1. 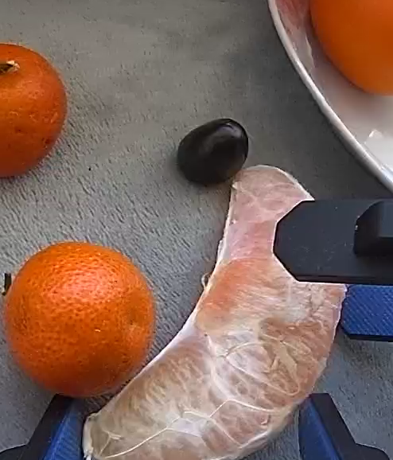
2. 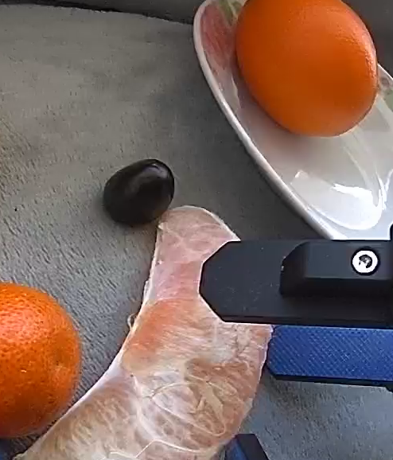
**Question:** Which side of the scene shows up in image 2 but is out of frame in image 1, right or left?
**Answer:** right

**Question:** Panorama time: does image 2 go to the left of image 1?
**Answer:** no

